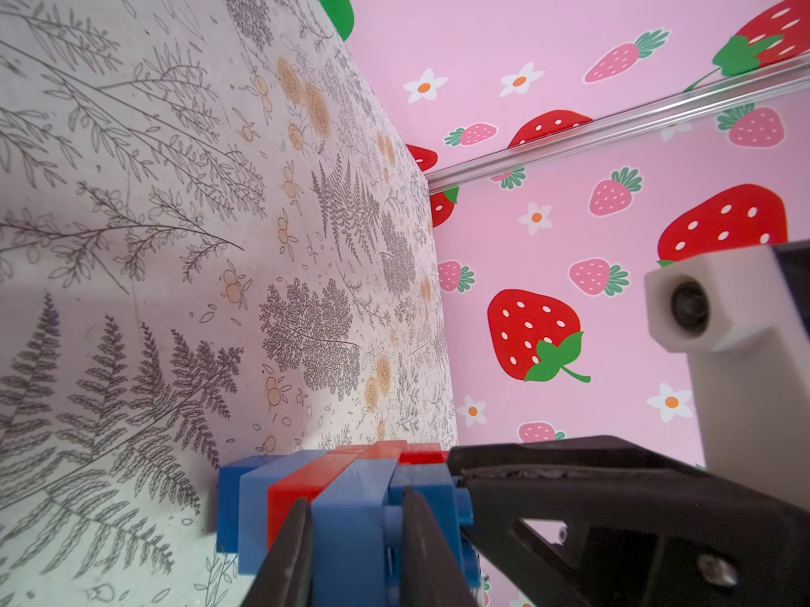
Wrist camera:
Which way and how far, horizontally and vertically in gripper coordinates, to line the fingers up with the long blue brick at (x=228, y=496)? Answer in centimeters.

5.8 cm left, 4.4 cm down.

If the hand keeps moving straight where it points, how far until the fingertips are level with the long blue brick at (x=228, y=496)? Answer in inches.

About 1.4 in.

